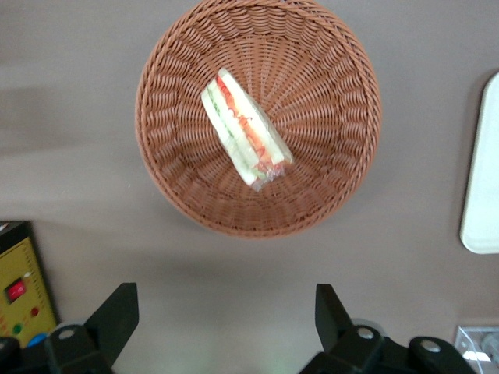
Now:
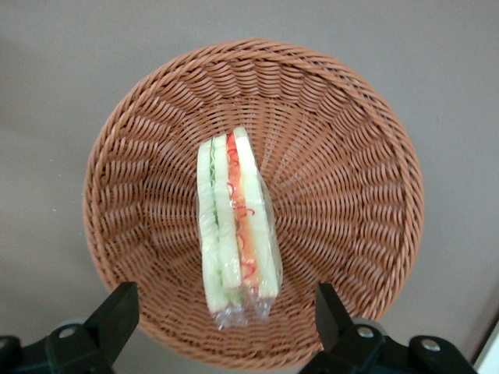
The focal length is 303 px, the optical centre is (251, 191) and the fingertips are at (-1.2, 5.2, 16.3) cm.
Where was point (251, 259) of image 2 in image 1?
[260, 145]
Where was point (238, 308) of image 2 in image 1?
[263, 177]
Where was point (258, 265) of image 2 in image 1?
[265, 146]
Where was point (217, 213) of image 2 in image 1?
[229, 129]
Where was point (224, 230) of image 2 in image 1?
[237, 136]
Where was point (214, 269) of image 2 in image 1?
[240, 161]
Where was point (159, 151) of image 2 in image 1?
[176, 113]
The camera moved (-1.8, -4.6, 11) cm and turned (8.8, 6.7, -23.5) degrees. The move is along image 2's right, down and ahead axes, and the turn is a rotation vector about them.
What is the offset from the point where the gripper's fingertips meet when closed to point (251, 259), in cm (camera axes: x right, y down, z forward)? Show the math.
In image 1: (260, 145)
Lens distortion: small
Without the rotation = (260, 145) rotated by (-8.8, -6.7, 23.5) degrees = (234, 191)
Parallax in y = 191 − 259 = -68 px
Pixels from centre = 191 − 191 = 0 px
Depth = (focal length × move down − pixels from centre × move ahead) ÷ parallax = (303 × (-4.6) − 0 × 11) ÷ (-68) = (-1393.8 − 0) ÷ (-68) = -1393.8 ÷ (-68) = 20.5 cm
Right of the camera = (x − centre x) × depth ÷ focal length = (251 − 251) × 20.5 ÷ 303 = 0.0 cm
Down from the camera = (y − centre y) × depth ÷ focal length = (259 − 191) × 20.5 ÷ 303 = 4.6 cm
Offset = (right, down, depth) − fingertips = (0.0, 4.6, 20.5) − (-1.2, 5.2, 16.3) = (1.2, -0.6, 4.2) cm
Between the fingers? no
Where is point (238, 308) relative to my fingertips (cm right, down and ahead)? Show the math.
In image 1: (263, 177)
Lens distortion: small
Without the rotation = (263, 177) rotated by (-8.8, -6.7, 23.5) degrees = (224, 221)
Parallax in y = 221 − 308 = -87 px
Pixels from centre = 221 − 191 = 30 px
Depth = (focal length × move down − pixels from centre × move ahead) ÷ parallax = (303 × (-4.6) − 30 × 11) ÷ (-87) = (-1393.8 − 330) ÷ (-87) = -1723.8 ÷ (-87) = 19.8 cm
Right of the camera = (x − centre x) × depth ÷ focal length = (238 − 251) × 19.8 ÷ 303 = -0.8 cm
Down from the camera = (y − centre y) × depth ÷ focal length = (308 − 191) × 19.8 ÷ 303 = 7.6 cm
Offset = (right, down, depth) − fingertips = (-0.8, 7.6, 19.8) − (-1.2, 5.2, 16.3) = (0.4, 2.4, 3.5) cm
Between the fingers? no
